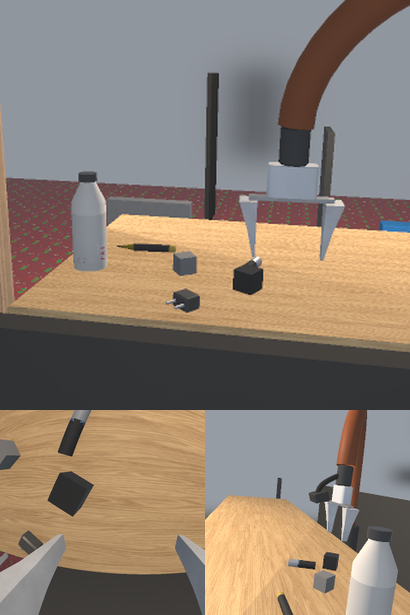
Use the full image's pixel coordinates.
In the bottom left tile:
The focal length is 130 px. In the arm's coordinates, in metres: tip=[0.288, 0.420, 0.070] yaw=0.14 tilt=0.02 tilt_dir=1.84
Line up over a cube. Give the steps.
Cube: at (70, 492)
Where the gripper would land: (120, 514)
Offset right in the image ≈ -0.051 m
Offset up in the image ≈ 0.035 m
Image right, in the arm's axes = (cos(yaw), sin(yaw)) = (cos(0.14), sin(0.14)) = (0.990, 0.140)
Image up, in the arm's axes = (-sin(yaw), cos(yaw)) = (-0.140, 0.990)
Move = offset right * image right + offset up * image up = -0.051 * (0.990, 0.140) + 0.035 * (-0.140, 0.990) = (-0.055, 0.028) m
Target = tip + move = (0.288, 0.420) + (-0.055, 0.028) = (0.233, 0.448) m
Length of the move = sqrt((-0.055)^2 + 0.028^2) = 0.062 m
Lined up before the move (within 0.02 m)? 0.062 >= 0.02, so no
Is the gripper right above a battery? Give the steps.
Battery: at (73, 432)
Where the gripper would land: (120, 514)
Offset right in the image ≈ -0.051 m
Offset up in the image ≈ 0.099 m
Image right, in the arm's axes = (cos(yaw), sin(yaw)) = (cos(0.14), sin(0.14)) = (0.990, 0.140)
Image up, in the arm's axes = (-sin(yaw), cos(yaw)) = (-0.140, 0.990)
Move = offset right * image right + offset up * image up = -0.051 * (0.990, 0.140) + 0.099 * (-0.140, 0.990) = (-0.064, 0.091) m
Target = tip + move = (0.288, 0.420) + (-0.064, 0.091) = (0.224, 0.511) m
Length of the move = sqrt((-0.064)^2 + 0.091^2) = 0.111 m
Lined up (within 0.02 m)? 0.111 >= 0.02, so no
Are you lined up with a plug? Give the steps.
Plug: at (29, 542)
Where the gripper would land: (120, 514)
Offset right in the image ≈ -0.133 m
Offset up in the image ≈ -0.037 m
Image right, in the arm's axes = (cos(yaw), sin(yaw)) = (cos(0.14), sin(0.14)) = (0.990, 0.140)
Image up, in the arm's axes = (-sin(yaw), cos(yaw)) = (-0.140, 0.990)
Move = offset right * image right + offset up * image up = -0.133 * (0.990, 0.140) + (-0.037) * (-0.140, 0.990) = (-0.126, -0.055) m
Target = tip + move = (0.288, 0.420) + (-0.126, -0.055) = (0.162, 0.365) m
Length of the move = sqrt((-0.126)^2 + (-0.055)^2) = 0.137 m
Lined up (within 0.02 m)? 0.137 >= 0.02, so no
